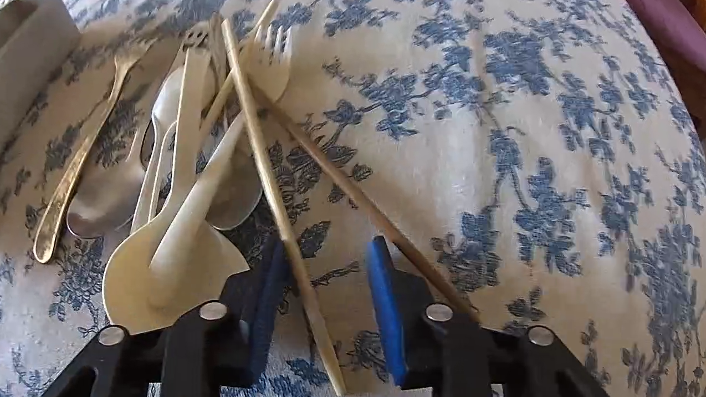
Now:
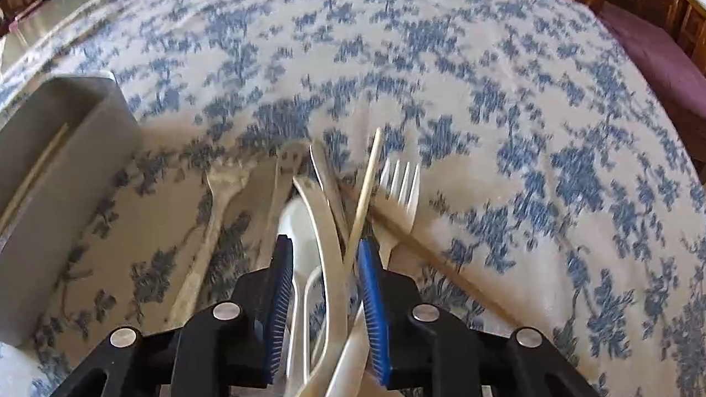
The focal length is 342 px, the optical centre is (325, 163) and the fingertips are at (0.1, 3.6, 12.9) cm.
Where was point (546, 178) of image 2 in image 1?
[473, 54]
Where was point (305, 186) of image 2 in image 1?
[194, 53]
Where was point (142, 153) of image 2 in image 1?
[77, 51]
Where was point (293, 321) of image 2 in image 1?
[148, 170]
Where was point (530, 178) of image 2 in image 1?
[451, 52]
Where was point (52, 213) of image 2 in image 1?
out of view
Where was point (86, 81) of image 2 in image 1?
out of view
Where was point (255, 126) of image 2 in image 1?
[174, 15]
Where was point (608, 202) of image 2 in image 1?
[556, 89]
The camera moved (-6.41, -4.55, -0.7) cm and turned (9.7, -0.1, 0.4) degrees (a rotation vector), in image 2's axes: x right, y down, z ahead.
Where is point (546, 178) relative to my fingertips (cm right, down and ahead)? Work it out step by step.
Same point in image 1: (473, 54)
Lens distortion: too large to triangulate
Depth ≈ 20.4 cm
Right of the camera ≈ 15.5 cm
Down from the camera ≈ 1.0 cm
From the fingertips = (right, down, depth) - fingertips = (15.5, 1.0, 20.4) - (0.1, 3.6, 12.9) = (15.4, -2.6, 7.5) cm
Between the fingers? no
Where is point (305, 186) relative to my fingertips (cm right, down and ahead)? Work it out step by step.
Same point in image 1: (194, 53)
Lens distortion: too large to triangulate
Depth ≈ 19.5 cm
Right of the camera = (x - centre x) · depth / focal length = (305 - 325) · 19.5 / 342 = -1.1 cm
Down from the camera = (y - centre y) · depth / focal length = (186 - 163) · 19.5 / 342 = 1.3 cm
From the fingertips = (right, down, depth) - fingertips = (-1.1, 1.3, 19.5) - (0.1, 3.6, 12.9) = (-1.2, -2.3, 6.6) cm
Between the fingers? no
